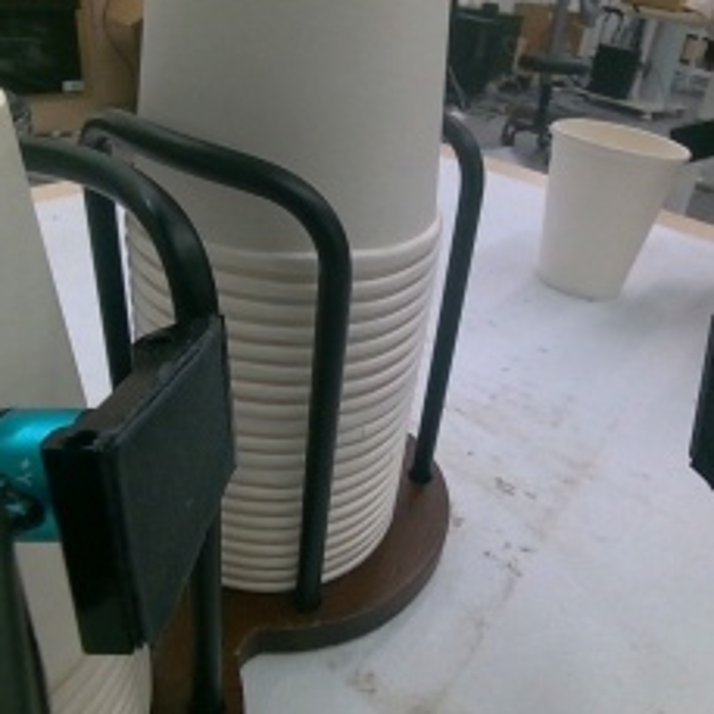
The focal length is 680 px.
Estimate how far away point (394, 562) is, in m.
0.202
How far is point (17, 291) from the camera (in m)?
0.090
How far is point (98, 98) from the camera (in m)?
2.603
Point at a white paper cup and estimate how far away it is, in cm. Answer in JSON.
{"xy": [612, 169], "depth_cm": 36.5}
